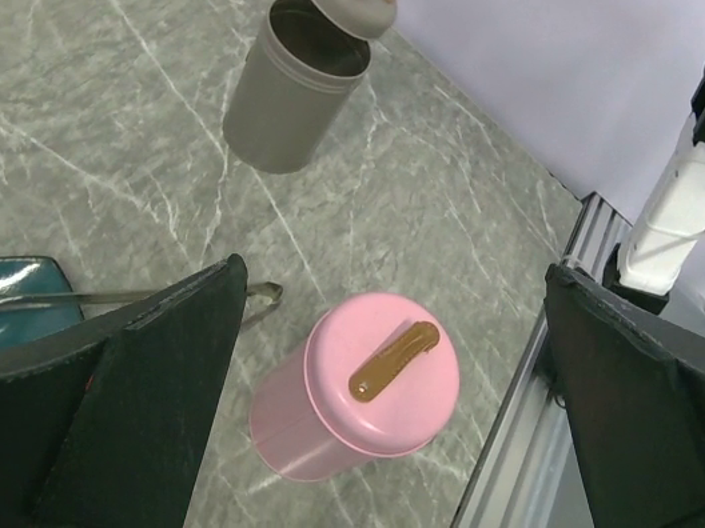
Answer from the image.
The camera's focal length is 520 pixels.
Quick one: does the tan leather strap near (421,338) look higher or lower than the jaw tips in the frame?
Lower
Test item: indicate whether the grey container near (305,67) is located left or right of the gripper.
Left
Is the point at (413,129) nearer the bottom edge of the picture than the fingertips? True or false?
False
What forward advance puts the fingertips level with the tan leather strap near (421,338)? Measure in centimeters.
8 cm
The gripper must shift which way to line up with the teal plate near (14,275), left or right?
Left
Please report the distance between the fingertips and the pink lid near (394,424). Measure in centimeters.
20 cm
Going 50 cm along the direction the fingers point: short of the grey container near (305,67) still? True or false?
False
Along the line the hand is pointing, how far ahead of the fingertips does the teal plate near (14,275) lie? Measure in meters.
0.12 m
